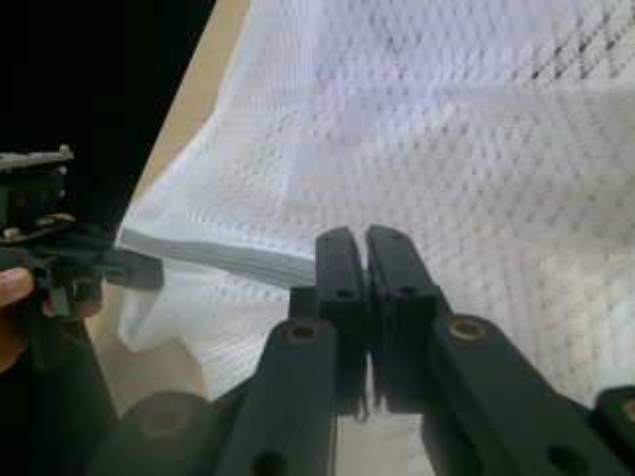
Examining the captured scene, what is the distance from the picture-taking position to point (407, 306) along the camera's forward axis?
0.074m

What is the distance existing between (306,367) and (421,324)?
2.4 centimetres

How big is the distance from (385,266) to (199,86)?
0.453 m

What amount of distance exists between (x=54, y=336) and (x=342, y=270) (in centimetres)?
26.2

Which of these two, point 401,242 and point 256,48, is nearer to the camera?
point 401,242

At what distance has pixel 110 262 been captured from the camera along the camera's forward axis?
239 millimetres

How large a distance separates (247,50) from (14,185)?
15.4cm

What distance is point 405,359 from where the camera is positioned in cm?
7.7

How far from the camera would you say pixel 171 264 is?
0.231 metres

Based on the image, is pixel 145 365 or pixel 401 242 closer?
pixel 401 242

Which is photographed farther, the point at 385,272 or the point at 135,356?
the point at 135,356

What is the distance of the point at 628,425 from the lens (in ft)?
0.163

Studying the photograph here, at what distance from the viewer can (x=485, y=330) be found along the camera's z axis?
2.66 inches

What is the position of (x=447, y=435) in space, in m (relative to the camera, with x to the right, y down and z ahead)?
(0.020, 0.031, 0.067)

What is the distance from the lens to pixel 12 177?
0.241 meters

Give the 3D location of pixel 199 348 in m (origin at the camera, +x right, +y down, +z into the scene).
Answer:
(-0.060, 0.057, 0.222)

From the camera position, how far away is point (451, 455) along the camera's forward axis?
64 millimetres
